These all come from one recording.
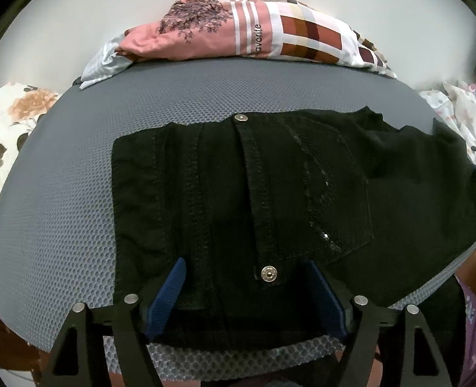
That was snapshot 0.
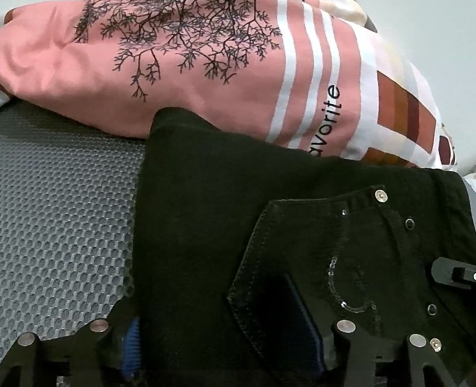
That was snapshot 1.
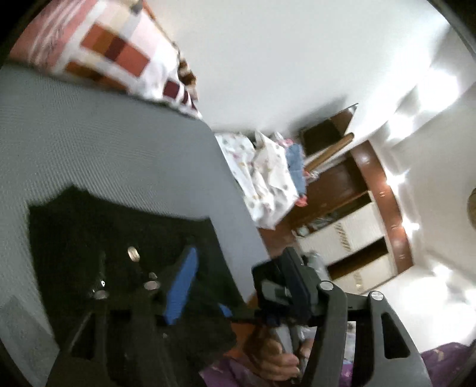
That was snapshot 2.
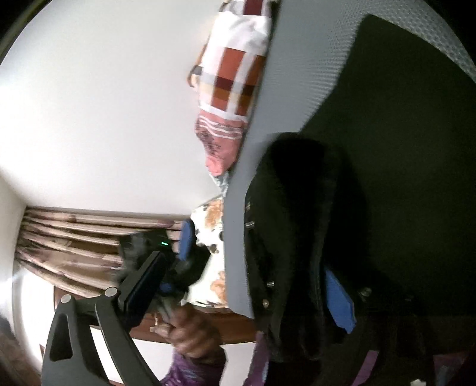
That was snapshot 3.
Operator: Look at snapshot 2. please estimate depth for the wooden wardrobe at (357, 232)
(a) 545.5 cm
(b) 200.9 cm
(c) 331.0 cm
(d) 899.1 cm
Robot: (c) 331.0 cm
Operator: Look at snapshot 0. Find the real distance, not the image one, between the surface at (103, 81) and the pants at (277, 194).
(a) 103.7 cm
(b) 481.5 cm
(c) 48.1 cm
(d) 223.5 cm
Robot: (c) 48.1 cm
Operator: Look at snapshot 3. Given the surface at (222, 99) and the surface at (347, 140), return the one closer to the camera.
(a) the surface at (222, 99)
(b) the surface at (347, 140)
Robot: (b) the surface at (347, 140)
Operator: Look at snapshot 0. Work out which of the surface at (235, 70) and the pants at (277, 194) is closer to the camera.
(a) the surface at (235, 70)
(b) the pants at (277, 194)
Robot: (b) the pants at (277, 194)
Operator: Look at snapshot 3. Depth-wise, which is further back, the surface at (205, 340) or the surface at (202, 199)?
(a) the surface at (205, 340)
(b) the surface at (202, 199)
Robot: (b) the surface at (202, 199)
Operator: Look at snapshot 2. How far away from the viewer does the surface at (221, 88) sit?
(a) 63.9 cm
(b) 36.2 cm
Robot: (a) 63.9 cm
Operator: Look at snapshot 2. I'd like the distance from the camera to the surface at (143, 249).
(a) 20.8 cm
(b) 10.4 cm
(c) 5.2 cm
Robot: (a) 20.8 cm
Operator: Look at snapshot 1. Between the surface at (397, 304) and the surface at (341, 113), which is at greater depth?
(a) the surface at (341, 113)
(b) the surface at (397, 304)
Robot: (a) the surface at (341, 113)
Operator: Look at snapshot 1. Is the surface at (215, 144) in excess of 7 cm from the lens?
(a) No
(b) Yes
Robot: (b) Yes
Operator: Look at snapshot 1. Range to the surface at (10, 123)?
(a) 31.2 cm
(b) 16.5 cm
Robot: (b) 16.5 cm
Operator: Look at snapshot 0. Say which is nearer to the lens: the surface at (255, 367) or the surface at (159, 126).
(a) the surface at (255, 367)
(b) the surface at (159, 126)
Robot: (a) the surface at (255, 367)
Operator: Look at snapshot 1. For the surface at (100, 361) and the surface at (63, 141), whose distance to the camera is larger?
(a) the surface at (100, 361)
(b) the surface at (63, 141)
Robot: (b) the surface at (63, 141)
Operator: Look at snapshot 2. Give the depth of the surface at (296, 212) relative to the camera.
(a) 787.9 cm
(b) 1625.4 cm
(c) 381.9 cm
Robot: (c) 381.9 cm
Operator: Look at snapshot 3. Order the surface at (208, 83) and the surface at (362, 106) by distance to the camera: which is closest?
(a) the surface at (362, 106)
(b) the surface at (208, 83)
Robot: (a) the surface at (362, 106)
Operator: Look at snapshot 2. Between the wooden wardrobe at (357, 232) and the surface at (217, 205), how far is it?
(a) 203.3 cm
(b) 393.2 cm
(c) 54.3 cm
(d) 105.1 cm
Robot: (b) 393.2 cm
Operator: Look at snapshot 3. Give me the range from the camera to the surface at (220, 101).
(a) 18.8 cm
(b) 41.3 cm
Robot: (b) 41.3 cm
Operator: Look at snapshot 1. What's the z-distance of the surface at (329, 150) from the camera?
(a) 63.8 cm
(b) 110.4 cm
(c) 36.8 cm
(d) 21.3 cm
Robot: (d) 21.3 cm
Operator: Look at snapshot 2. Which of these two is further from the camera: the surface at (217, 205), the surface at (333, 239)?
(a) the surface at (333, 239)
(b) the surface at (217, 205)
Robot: (a) the surface at (333, 239)
